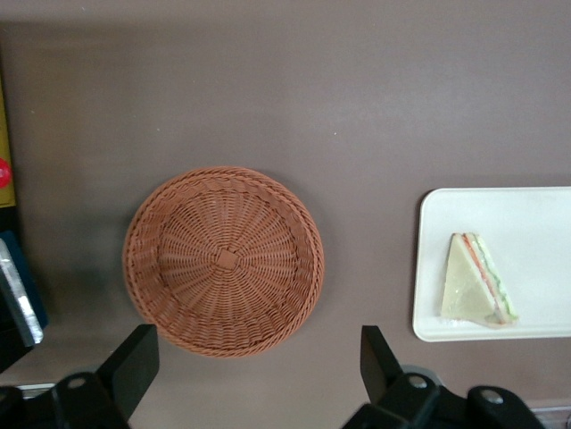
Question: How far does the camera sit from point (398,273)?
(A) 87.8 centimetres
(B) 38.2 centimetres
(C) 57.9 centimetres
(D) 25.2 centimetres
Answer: C

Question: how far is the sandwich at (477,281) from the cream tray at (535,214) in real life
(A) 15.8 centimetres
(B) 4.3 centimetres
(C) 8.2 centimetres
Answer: A

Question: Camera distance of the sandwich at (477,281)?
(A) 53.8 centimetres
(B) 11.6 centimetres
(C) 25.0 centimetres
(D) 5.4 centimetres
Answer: A

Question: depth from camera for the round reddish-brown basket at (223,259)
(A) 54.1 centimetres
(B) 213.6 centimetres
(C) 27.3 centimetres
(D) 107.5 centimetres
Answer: A

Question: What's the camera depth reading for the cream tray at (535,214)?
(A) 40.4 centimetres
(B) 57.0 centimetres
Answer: B

